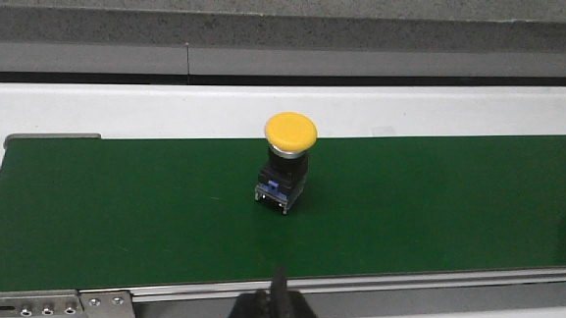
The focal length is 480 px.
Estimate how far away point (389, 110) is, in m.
0.595
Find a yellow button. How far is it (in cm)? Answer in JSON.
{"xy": [290, 132], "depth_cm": 33.1}
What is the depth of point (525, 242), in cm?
39.5
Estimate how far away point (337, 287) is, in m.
0.363
